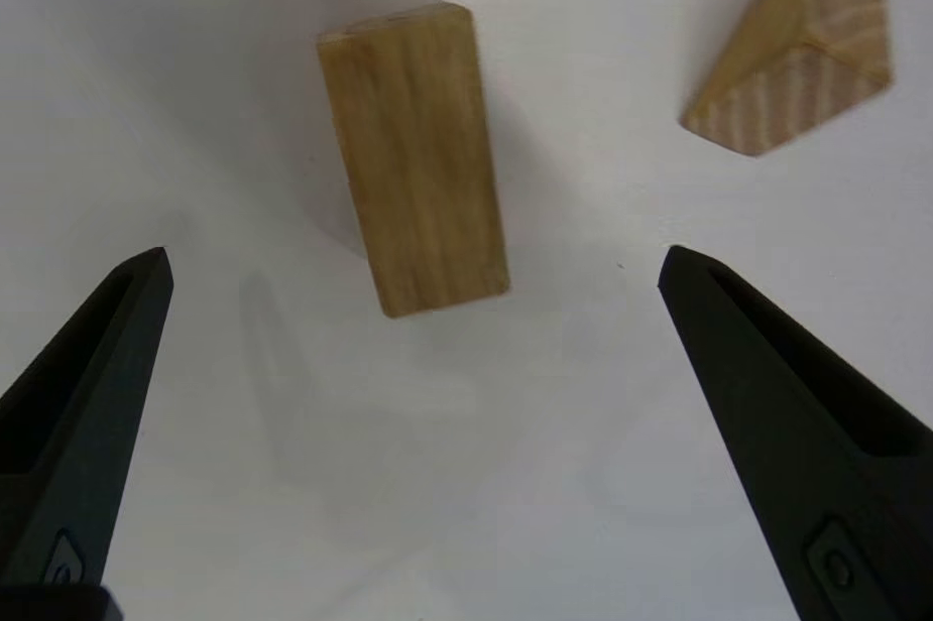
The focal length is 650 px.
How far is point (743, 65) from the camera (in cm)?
14.9
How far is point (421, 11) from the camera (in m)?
0.134
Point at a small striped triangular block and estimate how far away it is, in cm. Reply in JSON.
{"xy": [805, 64], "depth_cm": 13.9}
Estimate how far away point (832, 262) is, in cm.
19.1
